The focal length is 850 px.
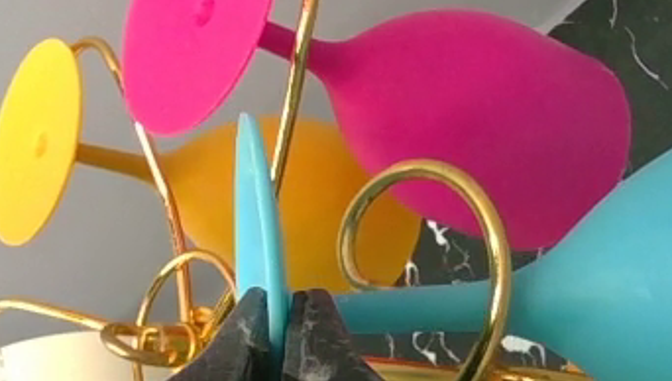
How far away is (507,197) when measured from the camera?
28.7cm

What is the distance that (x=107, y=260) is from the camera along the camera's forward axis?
0.695m

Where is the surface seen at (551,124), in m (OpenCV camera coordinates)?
(0.073, -0.022, 0.292)

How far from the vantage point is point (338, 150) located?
0.354 metres

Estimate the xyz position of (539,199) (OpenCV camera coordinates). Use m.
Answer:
(0.069, 0.003, 0.292)

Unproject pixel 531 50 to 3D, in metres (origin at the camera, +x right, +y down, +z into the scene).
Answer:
(0.067, -0.048, 0.295)

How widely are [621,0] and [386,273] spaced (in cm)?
27.5

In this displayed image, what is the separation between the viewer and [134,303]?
76.1cm

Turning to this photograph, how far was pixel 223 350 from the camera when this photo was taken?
0.110 m

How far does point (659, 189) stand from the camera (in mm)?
163

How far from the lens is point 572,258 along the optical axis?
16.4cm

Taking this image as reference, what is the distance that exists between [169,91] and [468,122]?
9.9 centimetres

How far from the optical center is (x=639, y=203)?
0.534ft

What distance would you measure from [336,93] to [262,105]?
0.999ft

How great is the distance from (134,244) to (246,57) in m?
0.497

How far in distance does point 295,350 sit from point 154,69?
0.154m

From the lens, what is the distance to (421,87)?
0.907ft
